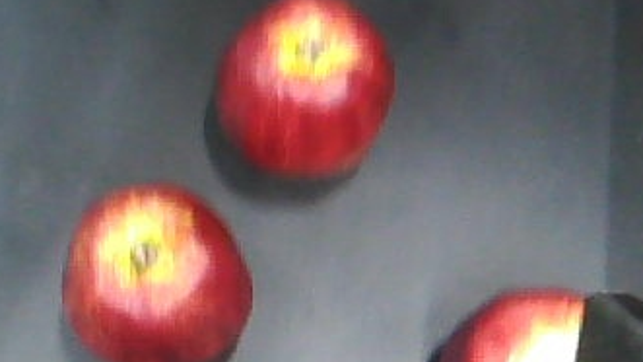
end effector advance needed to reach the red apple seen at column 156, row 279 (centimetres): 19.4
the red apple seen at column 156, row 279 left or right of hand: left
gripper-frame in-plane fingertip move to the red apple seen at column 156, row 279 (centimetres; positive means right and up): [-2.7, -10.5]
